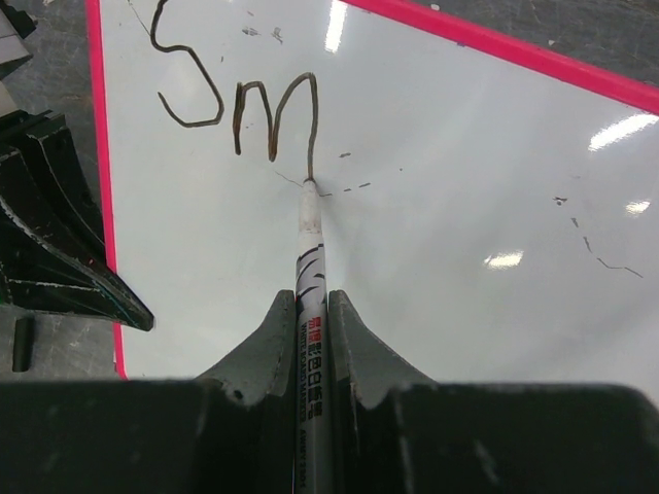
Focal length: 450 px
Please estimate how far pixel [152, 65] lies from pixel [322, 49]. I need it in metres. Roughly 0.069 metres.
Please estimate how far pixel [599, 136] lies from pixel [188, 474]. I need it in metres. Roughly 0.146 metres.
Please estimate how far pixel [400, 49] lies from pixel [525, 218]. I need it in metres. Roughly 0.070 metres.
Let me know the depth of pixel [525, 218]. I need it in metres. Roughly 0.154 metres.
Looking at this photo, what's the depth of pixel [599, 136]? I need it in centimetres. Roughly 13.3 centimetres.
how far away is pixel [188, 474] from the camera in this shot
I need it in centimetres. Roughly 2.8 centimetres.
